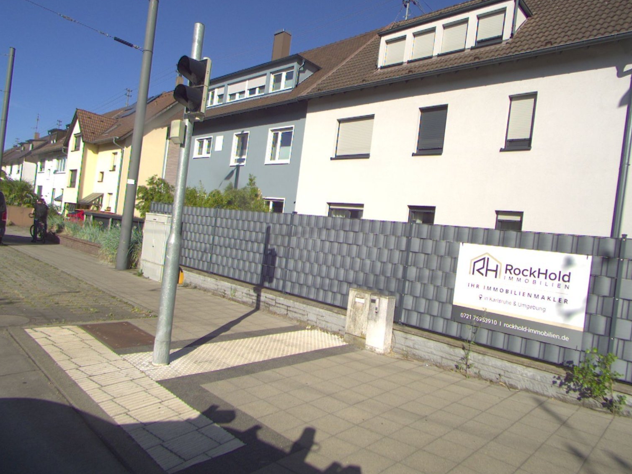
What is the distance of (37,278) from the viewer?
9215mm

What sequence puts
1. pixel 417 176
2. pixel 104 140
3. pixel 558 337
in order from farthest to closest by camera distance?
pixel 104 140 → pixel 417 176 → pixel 558 337

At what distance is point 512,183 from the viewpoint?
10493mm

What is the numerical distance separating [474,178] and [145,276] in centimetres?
897

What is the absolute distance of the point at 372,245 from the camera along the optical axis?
21.0 ft

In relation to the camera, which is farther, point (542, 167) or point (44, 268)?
point (44, 268)

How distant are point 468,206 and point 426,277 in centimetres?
630

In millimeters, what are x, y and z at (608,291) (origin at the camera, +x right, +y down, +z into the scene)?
(3103, 553, 4287)

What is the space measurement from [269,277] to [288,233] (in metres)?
0.92

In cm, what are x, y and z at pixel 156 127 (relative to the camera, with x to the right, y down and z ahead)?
(-914, -606, 2410)

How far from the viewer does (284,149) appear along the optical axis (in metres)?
17.4

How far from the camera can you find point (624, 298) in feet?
13.7

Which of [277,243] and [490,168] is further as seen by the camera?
[490,168]

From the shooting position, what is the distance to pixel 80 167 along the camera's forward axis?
31.3 metres

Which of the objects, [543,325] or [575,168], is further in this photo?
[575,168]

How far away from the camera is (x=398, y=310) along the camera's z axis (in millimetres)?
5900

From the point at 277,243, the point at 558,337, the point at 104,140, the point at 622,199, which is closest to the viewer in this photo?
the point at 558,337

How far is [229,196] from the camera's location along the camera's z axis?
14915mm

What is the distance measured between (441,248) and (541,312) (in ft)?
4.70

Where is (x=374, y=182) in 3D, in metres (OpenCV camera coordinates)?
(1.93, -1.71, 13.54)

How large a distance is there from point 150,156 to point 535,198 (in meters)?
26.3

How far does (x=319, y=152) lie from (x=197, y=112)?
1136 cm

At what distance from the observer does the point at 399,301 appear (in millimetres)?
5984
